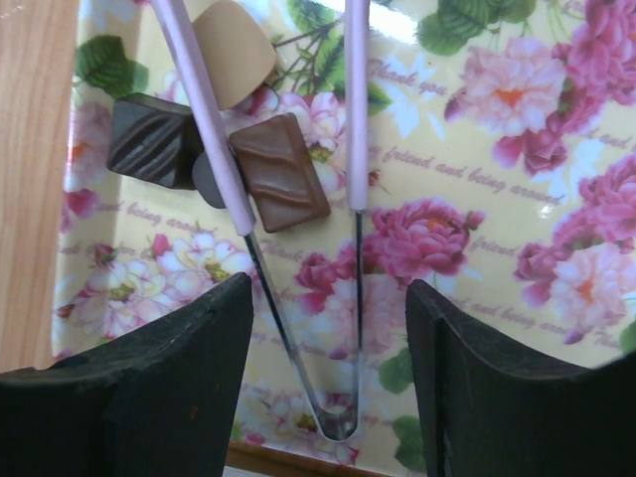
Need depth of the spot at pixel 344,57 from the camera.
13.4 cm
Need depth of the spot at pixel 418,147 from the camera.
13.8 cm
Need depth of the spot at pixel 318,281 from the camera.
15.3 cm
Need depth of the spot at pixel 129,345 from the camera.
9.3 cm
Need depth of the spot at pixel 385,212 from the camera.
14.4 cm
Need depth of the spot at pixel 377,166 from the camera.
14.1 cm
